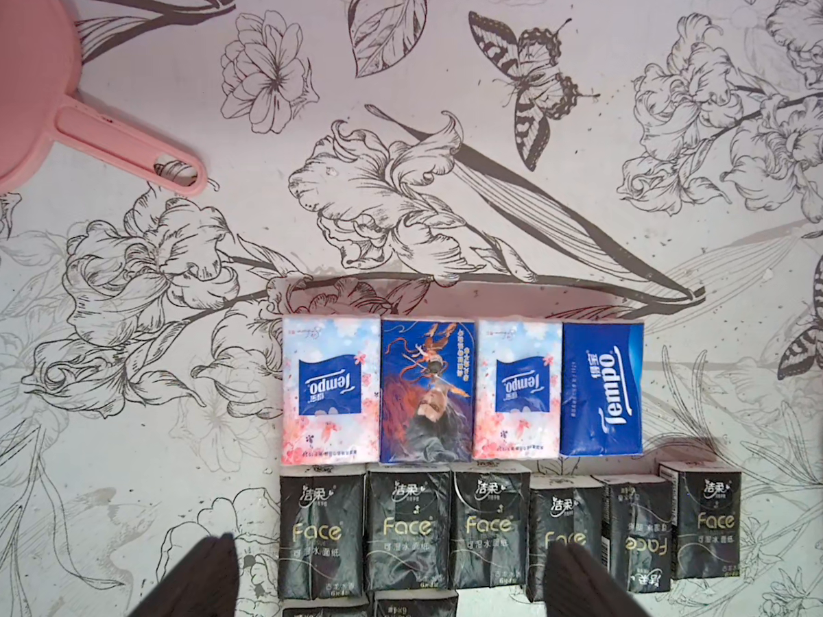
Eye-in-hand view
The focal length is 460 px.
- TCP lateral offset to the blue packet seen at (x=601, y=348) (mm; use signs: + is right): +117
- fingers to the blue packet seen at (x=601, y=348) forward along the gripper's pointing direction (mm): 164
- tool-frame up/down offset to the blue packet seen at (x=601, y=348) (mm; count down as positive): +53
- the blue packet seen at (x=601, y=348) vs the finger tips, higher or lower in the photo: higher
